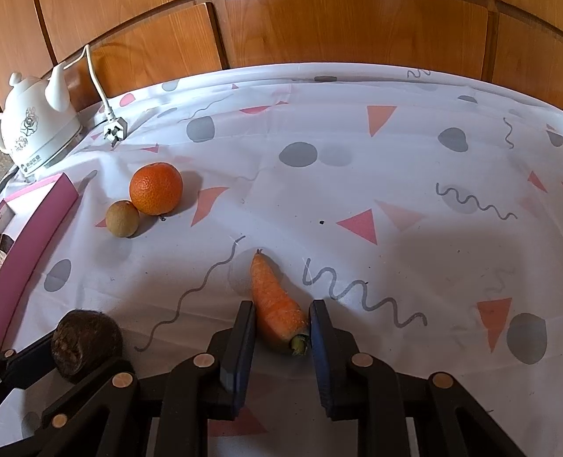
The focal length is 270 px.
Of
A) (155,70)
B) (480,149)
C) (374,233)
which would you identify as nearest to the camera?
(374,233)

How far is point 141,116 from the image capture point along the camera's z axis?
1.138 feet

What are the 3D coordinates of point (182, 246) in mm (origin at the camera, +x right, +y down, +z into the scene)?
(-61, 11, 159)

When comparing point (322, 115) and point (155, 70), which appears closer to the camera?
point (322, 115)

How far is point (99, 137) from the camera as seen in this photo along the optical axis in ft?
1.096

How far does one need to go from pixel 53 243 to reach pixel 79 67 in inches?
16.19

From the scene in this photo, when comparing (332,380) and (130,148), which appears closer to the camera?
(332,380)

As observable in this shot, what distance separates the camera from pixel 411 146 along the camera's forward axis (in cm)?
20.0

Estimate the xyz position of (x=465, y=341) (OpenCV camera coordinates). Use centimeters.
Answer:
(8.7, 5.2, 9.7)

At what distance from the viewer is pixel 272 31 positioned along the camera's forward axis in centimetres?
29.7

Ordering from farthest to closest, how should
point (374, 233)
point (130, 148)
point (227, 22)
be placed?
1. point (227, 22)
2. point (130, 148)
3. point (374, 233)

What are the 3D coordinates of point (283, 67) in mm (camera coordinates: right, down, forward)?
(3, -213, 311)

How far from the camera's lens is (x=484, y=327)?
0.324ft

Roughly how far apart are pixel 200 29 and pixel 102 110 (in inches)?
8.69

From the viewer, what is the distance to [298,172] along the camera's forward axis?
196mm

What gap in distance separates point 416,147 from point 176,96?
32.8cm

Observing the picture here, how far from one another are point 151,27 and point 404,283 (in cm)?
46.4

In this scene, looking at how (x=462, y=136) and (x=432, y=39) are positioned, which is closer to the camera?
(x=462, y=136)

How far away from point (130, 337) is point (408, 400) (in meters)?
0.130

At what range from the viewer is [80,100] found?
39.7 cm

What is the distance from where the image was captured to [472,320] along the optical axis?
4.07 inches

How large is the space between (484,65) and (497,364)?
0.389m

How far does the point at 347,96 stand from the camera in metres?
0.267
